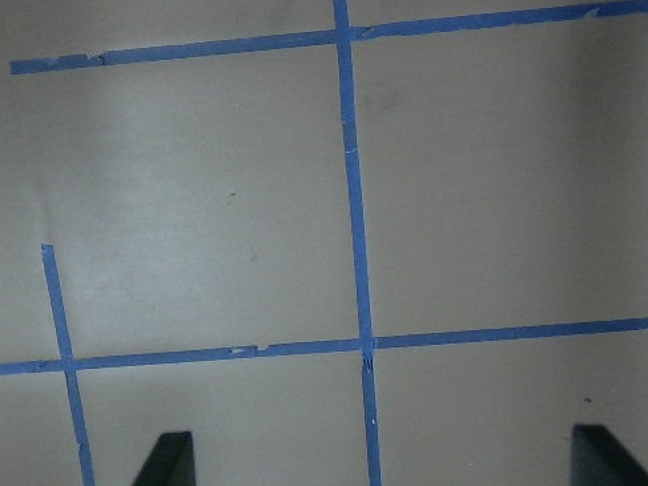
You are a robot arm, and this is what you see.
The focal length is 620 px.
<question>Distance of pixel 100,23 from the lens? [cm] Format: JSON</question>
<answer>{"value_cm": 44.9}</answer>
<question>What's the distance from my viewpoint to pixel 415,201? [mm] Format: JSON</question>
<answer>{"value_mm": 471}</answer>
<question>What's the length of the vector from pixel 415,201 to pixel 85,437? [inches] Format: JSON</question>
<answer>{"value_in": 13.4}</answer>
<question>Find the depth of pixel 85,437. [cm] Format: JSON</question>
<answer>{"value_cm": 53.4}</answer>
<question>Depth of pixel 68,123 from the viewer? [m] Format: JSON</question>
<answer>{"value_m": 0.468}</answer>
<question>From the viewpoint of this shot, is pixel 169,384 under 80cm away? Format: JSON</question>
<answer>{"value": true}</answer>
